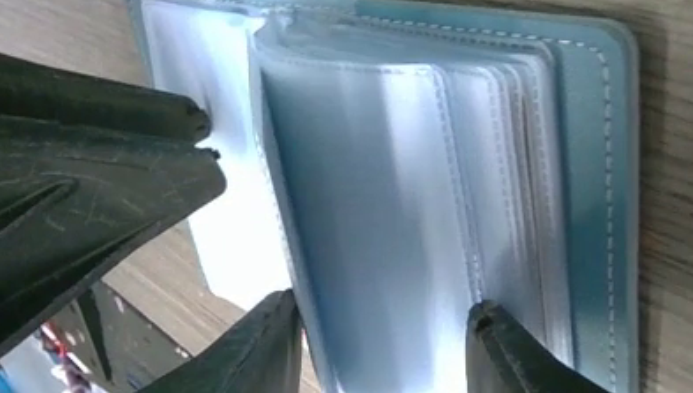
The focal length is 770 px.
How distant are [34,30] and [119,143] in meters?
0.14

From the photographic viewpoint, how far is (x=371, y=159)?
0.14 metres

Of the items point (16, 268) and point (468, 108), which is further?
point (16, 268)

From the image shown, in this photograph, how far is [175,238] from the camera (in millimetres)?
282

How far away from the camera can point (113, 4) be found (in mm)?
235

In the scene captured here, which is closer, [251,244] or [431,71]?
[431,71]

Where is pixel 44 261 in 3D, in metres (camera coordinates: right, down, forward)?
(-0.071, 0.016, 0.185)

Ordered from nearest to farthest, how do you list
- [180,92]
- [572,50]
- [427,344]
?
[572,50]
[427,344]
[180,92]

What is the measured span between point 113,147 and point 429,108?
84 mm

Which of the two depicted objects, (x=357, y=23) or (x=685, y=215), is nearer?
(x=685, y=215)

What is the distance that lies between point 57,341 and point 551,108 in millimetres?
423

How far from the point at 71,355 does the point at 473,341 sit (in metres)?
0.40

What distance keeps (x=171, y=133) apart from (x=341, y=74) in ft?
0.28

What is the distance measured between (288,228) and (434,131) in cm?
4.8

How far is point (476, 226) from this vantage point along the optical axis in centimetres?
13.3

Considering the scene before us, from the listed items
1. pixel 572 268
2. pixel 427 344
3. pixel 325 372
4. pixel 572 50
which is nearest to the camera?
pixel 572 50

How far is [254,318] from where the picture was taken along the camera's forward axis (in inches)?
4.99

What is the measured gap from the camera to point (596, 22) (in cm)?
10.6

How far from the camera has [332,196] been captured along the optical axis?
151 millimetres

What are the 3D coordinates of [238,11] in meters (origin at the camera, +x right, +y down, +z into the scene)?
(-0.025, -0.043, 0.182)

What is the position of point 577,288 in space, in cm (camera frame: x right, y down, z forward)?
(4.1, 1.6, 13.3)

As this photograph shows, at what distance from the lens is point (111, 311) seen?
390mm

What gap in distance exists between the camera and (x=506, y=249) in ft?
0.43
